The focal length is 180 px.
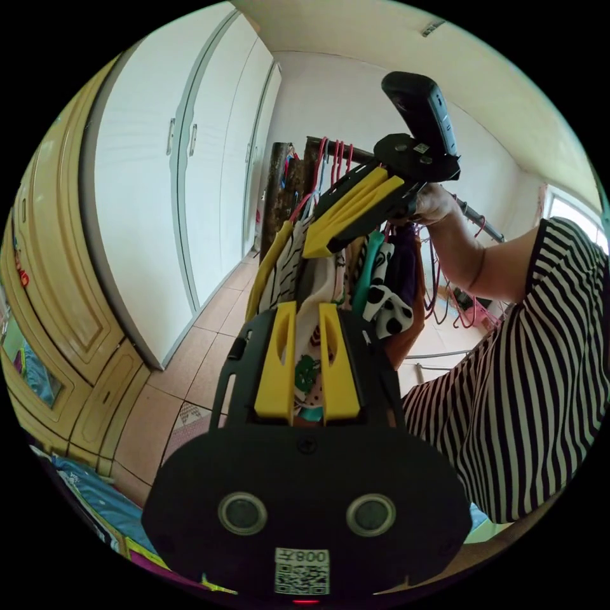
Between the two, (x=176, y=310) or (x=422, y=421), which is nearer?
(x=422, y=421)

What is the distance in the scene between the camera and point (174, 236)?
870 mm

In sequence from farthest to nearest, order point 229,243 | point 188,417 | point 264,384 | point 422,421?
point 229,243 → point 188,417 → point 422,421 → point 264,384

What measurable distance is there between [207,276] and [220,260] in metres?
0.26

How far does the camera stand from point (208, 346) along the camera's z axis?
1294 mm

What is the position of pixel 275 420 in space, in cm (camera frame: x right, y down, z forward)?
(-1.3, 4.3, 6.1)

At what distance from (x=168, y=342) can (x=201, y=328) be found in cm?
36.8

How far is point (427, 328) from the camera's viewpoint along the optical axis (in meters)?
2.12

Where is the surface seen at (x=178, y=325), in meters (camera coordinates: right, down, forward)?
(-1.013, 0.121, 1.150)

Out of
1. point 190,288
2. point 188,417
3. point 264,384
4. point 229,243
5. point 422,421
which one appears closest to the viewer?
point 264,384

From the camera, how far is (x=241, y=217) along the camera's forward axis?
1855mm

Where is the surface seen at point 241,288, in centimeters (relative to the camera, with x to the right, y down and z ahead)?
(-78.6, -24.2, 194.4)

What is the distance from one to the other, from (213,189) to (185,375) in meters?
1.44

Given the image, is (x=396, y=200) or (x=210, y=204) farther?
(x=210, y=204)

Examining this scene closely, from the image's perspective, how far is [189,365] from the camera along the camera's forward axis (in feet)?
3.70

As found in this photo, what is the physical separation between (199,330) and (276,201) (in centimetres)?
143.5

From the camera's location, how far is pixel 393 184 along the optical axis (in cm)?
9.6

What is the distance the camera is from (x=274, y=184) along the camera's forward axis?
32.1 cm

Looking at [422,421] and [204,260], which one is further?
[204,260]

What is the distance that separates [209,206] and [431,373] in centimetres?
259.4

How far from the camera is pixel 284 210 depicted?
353 millimetres

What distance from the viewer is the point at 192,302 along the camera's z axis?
1.30 meters

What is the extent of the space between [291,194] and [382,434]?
16.55 inches
